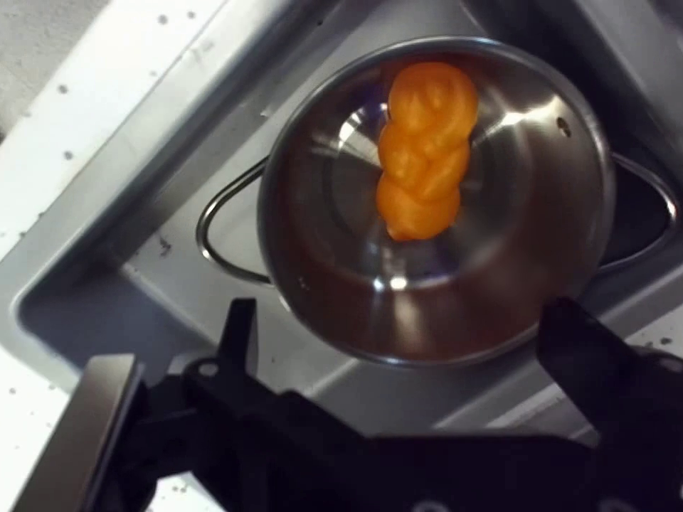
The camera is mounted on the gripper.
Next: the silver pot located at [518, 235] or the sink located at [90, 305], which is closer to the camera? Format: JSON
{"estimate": "silver pot"}

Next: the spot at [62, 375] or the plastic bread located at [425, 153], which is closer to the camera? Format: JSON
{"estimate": "plastic bread located at [425, 153]"}

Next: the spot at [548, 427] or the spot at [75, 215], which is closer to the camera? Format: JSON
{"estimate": "spot at [75, 215]"}

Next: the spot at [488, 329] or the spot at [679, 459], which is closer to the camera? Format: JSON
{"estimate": "spot at [679, 459]"}

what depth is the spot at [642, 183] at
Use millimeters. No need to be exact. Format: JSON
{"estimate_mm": 201}

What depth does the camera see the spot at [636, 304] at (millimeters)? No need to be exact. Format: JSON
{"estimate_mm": 198}

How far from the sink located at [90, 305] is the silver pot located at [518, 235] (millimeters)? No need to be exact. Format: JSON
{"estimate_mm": 194}

